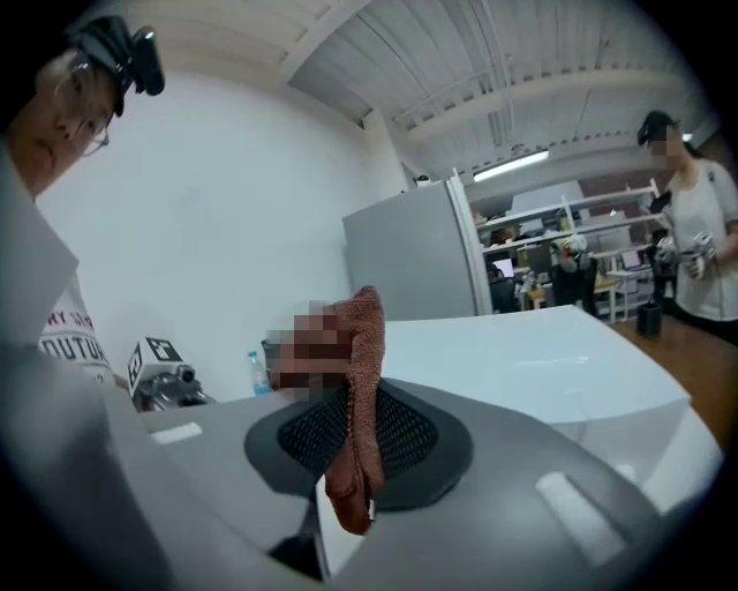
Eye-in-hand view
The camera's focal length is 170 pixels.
The photo places the spot at (x=401, y=176) at a depth of 1.25 meters.
The range from the camera to the spot at (x=264, y=239) is 0.64 meters.
Looking through the camera, the spot at (x=308, y=178) is about 0.84 meters away.
The depth of the spot at (x=427, y=140) minus the depth of the spot at (x=418, y=299) comes out to 0.97 meters.
From where the picture was taken, the spot at (x=416, y=203) is about 0.65 meters away.
In camera coordinates, the spot at (x=406, y=148) has a depth of 1.49 meters.
